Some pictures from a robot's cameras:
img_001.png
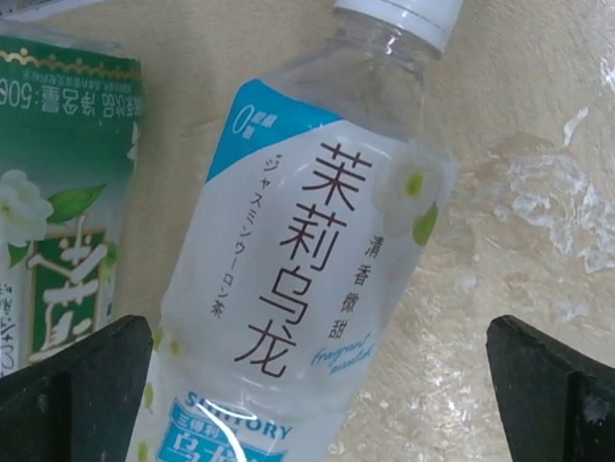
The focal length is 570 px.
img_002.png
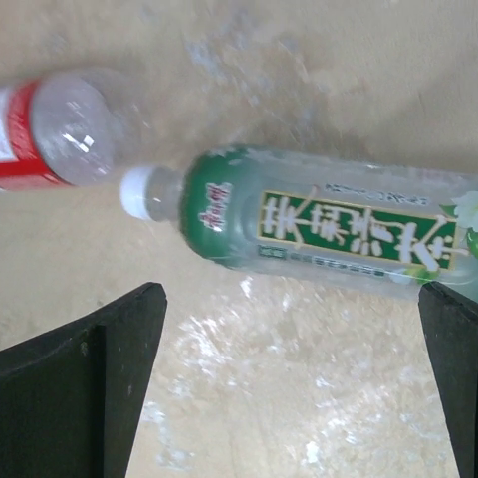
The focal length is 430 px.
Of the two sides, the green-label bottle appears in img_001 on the left.
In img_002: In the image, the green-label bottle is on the right.
